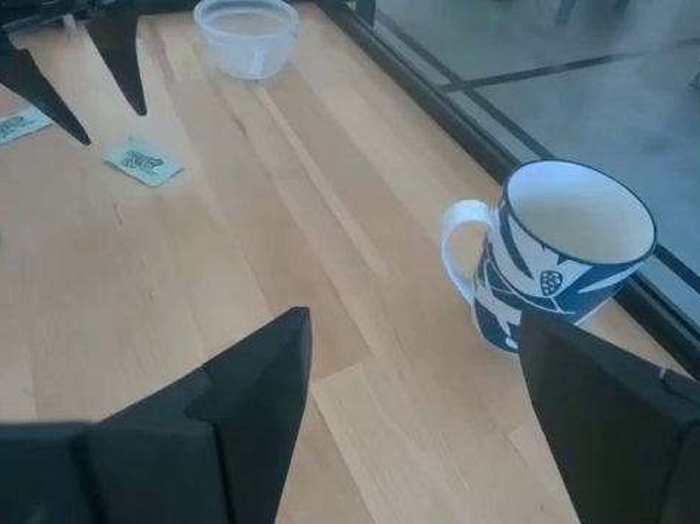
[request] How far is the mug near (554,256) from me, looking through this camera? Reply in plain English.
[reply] From the look of it, the mug near (554,256) is 23.7 cm from the camera.
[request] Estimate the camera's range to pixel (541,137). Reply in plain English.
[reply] Pixel (541,137) lies at roughly 225.7 cm from the camera.
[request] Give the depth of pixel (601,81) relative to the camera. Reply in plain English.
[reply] In camera coordinates, pixel (601,81) has a depth of 273.9 cm.
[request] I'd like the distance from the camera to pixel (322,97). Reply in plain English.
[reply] The distance from the camera to pixel (322,97) is 51.4 cm.
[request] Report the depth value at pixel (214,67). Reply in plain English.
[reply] In this image, the depth of pixel (214,67) is roughly 53.1 cm.
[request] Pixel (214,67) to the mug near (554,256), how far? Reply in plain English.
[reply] distance from pixel (214,67) to the mug near (554,256) is roughly 44.4 cm
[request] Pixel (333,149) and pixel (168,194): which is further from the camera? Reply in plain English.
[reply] Measured from the camera, the farther of pixel (333,149) and pixel (168,194) is pixel (333,149).
